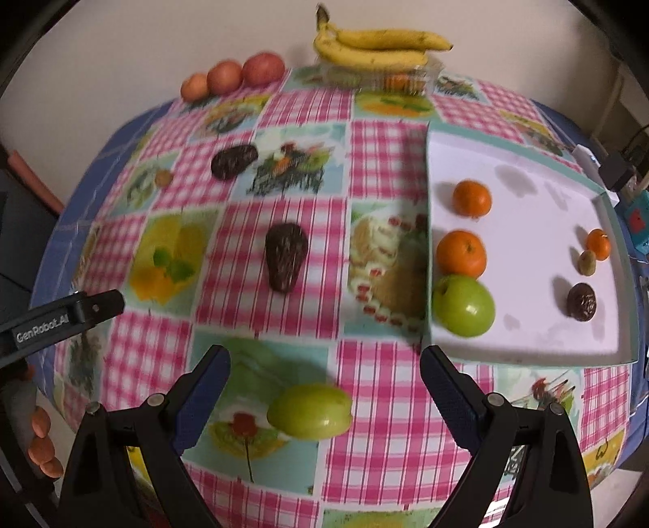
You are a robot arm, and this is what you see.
> In the photo, is the orange at 460,254 right or left of the dark wrinkled fruit at 287,243?
right
> So the gripper opens to 1 cm. Is the dark wrinkled fruit at 287,243 too wide for it? Yes or no?
yes
